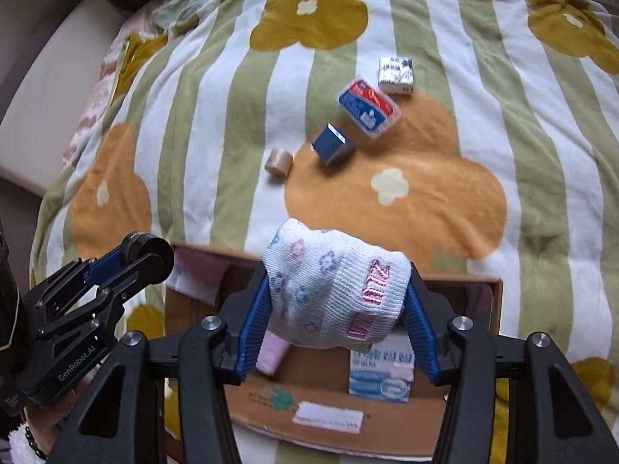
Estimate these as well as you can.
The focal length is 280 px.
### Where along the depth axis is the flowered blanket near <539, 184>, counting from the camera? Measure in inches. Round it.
11 in

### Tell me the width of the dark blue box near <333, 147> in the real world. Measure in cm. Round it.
5 cm

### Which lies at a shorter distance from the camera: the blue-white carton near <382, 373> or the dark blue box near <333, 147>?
the blue-white carton

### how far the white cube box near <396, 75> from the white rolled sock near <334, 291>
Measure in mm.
336 mm

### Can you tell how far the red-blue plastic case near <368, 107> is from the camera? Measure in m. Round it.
0.34 m

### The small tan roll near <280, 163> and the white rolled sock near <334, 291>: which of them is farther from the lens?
the small tan roll

